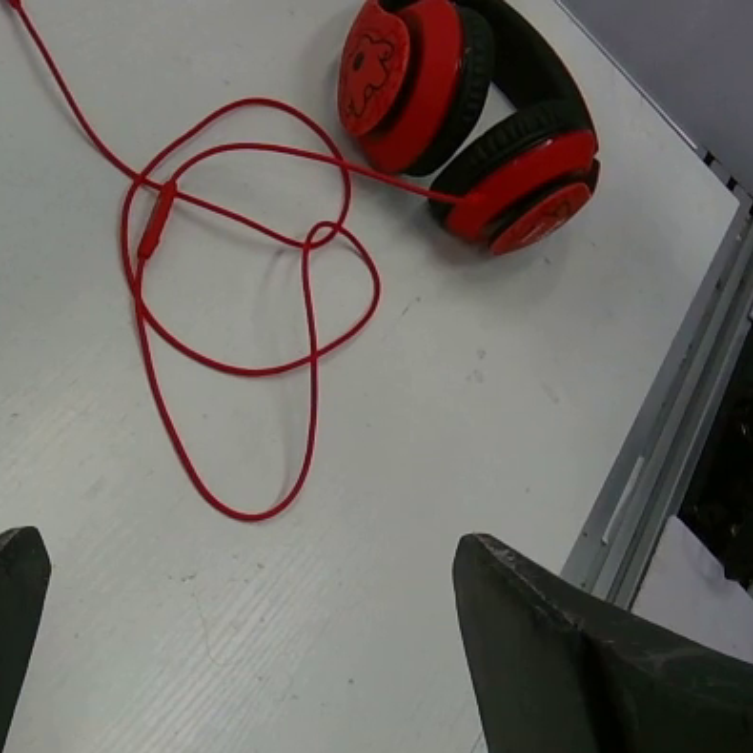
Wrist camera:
Seen from the wrist camera, should the robot steer its gripper right or left to retreat from the headphones @ 422,65?
1) right
2) left
2) left
Nudging the headphones @ 422,65 sideways with fingers on its right side in the camera's view: away from the gripper or toward the gripper?
1) away from the gripper
2) toward the gripper
2) toward the gripper
